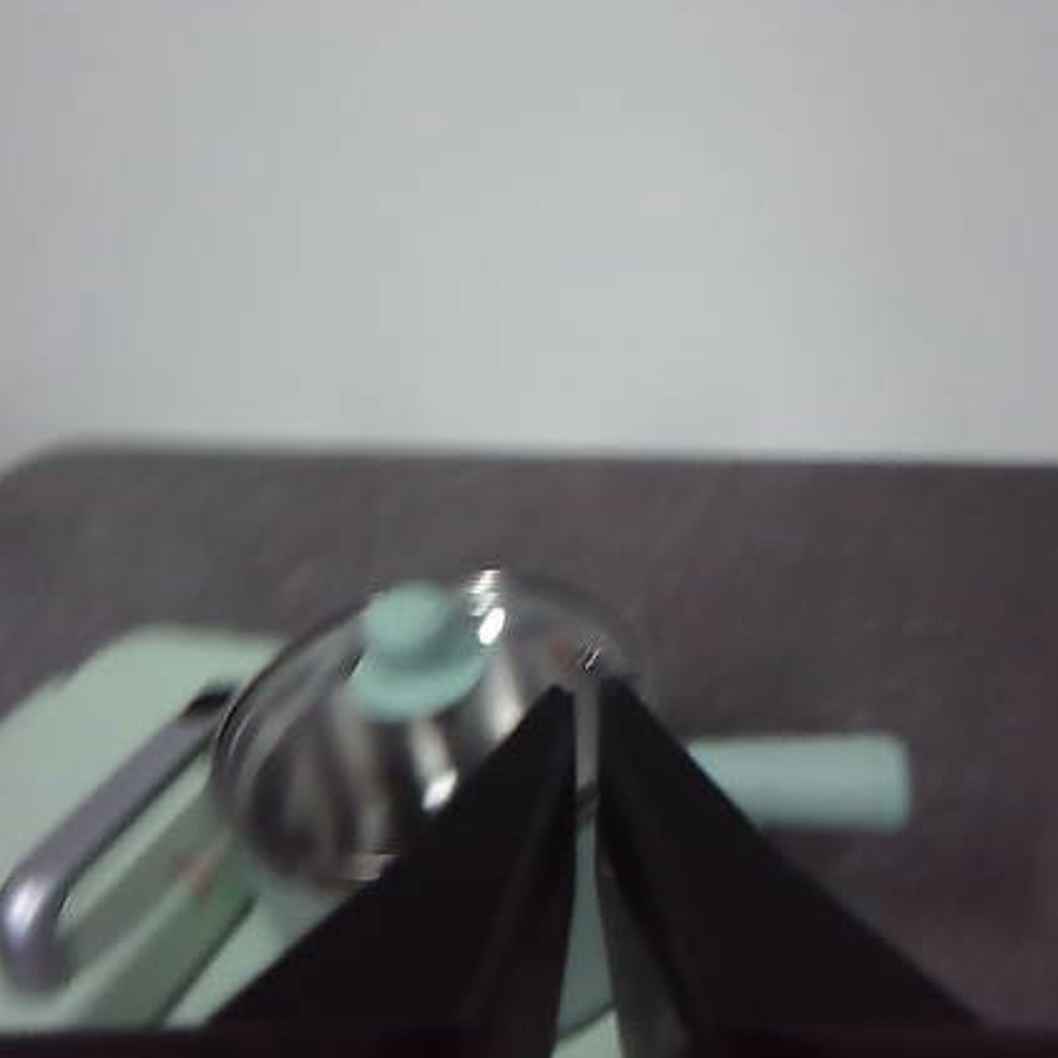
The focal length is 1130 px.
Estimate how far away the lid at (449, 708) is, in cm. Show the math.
Real span ≈ 15.3 cm
Edges: (218, 787), (632, 647)
Apparent span = √((632 − 218)² + (787 − 647)²) = 437 px
Depth = focal length × real span ÷ apparent span = 1130 × 15.3 ÷ 437 = 39.6 cm
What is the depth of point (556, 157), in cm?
79.6
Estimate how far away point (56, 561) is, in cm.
89.5
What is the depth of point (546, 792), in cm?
9.5
